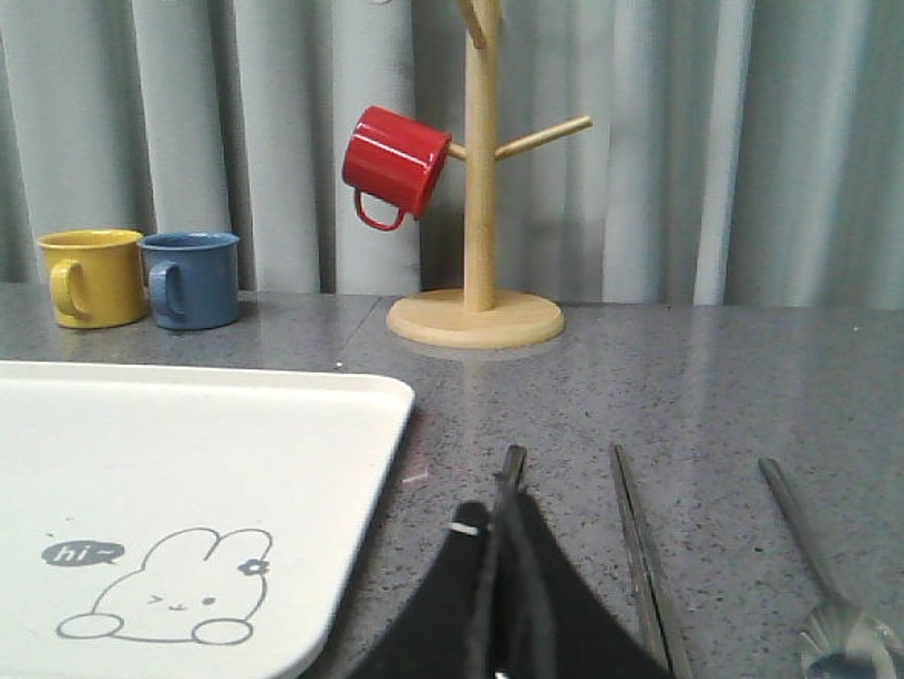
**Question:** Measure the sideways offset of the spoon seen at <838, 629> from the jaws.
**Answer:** Approximately 4.8in right.

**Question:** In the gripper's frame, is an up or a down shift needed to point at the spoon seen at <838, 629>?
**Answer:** Shift down.

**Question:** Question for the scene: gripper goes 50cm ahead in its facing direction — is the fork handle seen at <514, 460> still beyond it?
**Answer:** no

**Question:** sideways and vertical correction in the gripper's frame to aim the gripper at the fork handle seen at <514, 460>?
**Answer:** Move the gripper 0.4in right and 4.7in down.

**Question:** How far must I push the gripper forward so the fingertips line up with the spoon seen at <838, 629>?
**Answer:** The spoon seen at <838, 629> is 4.8in ahead.

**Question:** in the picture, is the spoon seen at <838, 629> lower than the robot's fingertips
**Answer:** Yes.

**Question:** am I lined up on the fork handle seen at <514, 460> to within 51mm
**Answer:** no

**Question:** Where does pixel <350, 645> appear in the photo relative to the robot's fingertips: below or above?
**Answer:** Pixel <350, 645> appears below the robot's fingertips in the photo.

